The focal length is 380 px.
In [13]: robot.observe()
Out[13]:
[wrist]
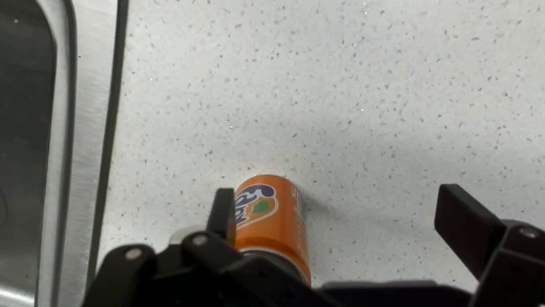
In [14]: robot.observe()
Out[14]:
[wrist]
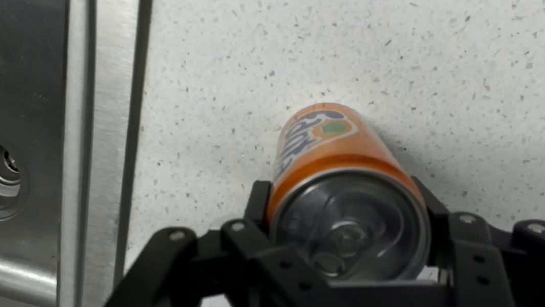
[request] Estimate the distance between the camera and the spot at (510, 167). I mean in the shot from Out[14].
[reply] 0.217 m.
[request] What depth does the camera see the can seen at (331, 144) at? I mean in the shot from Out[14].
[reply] 0.146 m.
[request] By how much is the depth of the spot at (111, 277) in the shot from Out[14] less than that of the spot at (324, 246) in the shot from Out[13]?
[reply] 0.041 m.
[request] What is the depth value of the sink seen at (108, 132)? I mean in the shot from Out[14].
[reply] 0.228 m.
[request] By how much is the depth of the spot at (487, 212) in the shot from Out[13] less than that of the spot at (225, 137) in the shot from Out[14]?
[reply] 0.095 m.
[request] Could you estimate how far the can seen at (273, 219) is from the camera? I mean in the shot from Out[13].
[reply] 0.213 m.
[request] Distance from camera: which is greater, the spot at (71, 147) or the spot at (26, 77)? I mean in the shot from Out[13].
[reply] The spot at (26, 77).
